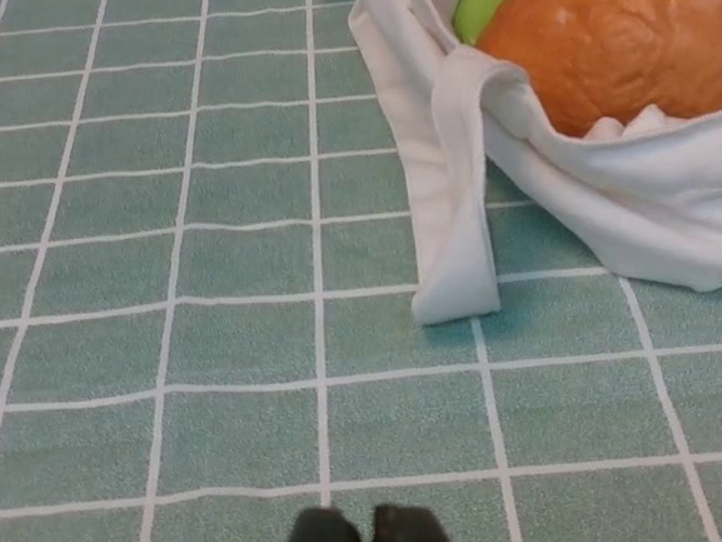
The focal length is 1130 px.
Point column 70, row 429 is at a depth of 31 cm.
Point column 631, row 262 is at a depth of 33 cm.
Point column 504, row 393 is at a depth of 31 cm.
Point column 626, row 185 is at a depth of 31 cm.
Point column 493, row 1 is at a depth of 39 cm.
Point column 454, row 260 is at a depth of 31 cm.
